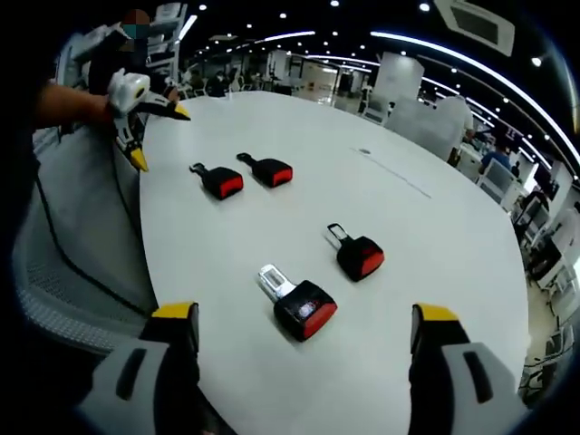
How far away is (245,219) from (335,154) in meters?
0.331

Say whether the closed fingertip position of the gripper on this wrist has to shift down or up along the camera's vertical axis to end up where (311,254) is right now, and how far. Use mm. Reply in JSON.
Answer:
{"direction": "up", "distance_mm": 22}

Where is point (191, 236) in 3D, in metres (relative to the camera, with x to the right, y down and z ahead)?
(-0.139, 0.018, 0.229)

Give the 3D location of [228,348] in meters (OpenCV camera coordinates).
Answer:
(-0.062, 0.116, 0.142)

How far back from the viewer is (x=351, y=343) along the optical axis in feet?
0.523

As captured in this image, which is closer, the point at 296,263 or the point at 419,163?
the point at 296,263

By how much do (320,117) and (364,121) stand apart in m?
0.321

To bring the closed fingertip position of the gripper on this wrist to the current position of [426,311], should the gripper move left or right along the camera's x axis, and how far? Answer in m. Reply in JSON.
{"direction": "right", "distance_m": 0.073}

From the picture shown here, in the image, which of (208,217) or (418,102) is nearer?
(208,217)

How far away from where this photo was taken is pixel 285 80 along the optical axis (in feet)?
14.921

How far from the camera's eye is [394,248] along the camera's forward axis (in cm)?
26.1

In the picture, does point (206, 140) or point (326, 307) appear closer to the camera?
point (326, 307)

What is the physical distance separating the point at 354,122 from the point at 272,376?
3.385ft

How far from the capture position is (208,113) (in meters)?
0.723

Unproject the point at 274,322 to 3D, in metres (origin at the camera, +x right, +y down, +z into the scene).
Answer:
(-0.022, 0.097, 0.169)

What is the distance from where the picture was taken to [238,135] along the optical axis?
50.8cm

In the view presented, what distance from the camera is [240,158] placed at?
0.389m

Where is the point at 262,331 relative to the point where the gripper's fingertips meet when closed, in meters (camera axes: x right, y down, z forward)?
(-0.036, 0.042, 0.035)

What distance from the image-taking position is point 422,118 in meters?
0.839

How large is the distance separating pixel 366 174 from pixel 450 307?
13.28 inches

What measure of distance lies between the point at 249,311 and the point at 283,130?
1.827 feet

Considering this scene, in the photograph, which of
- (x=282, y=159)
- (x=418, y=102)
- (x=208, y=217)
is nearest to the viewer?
(x=208, y=217)

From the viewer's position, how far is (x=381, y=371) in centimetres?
13.6

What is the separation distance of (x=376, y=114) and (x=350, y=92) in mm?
2261

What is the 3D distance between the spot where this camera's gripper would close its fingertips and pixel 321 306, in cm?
4.0

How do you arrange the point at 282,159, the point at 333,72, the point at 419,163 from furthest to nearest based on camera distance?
the point at 333,72 → the point at 419,163 → the point at 282,159

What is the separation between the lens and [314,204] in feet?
1.016
